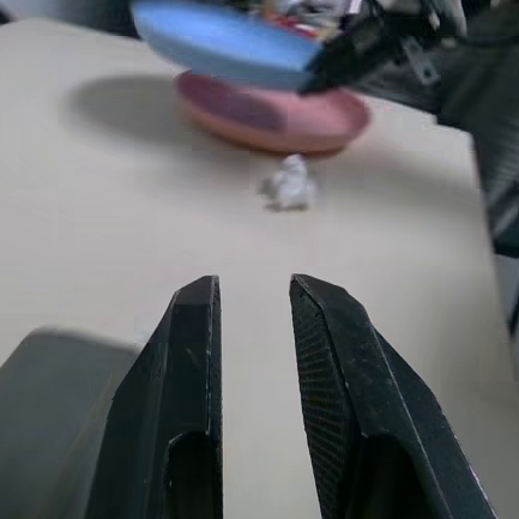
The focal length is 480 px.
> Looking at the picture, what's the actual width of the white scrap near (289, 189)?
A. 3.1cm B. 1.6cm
A
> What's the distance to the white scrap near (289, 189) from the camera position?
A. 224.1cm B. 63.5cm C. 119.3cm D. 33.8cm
D
